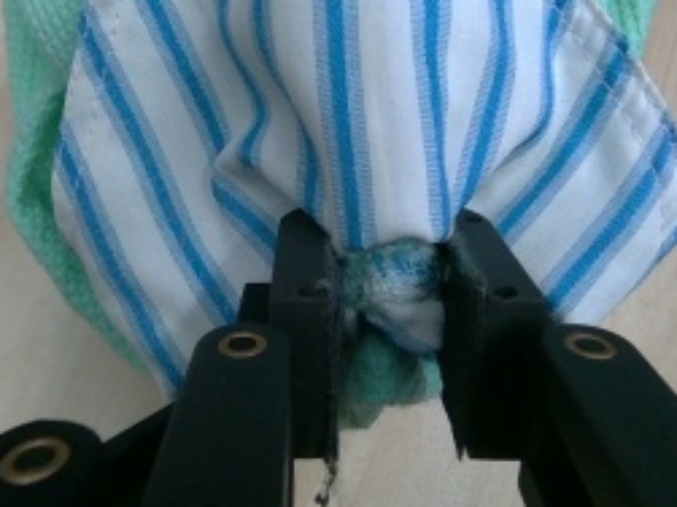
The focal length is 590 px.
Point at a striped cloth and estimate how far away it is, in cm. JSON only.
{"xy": [354, 60], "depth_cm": 8.4}
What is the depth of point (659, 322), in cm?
19.2
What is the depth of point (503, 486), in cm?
16.9
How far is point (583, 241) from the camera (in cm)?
9.7
